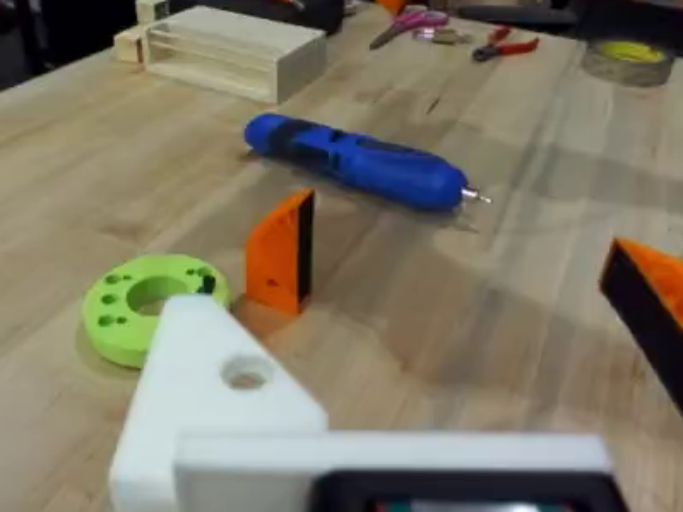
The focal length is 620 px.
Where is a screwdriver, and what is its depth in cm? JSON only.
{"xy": [391, 170], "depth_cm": 50.0}
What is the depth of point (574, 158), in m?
0.603
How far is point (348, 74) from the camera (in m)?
0.759
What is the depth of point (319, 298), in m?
0.422
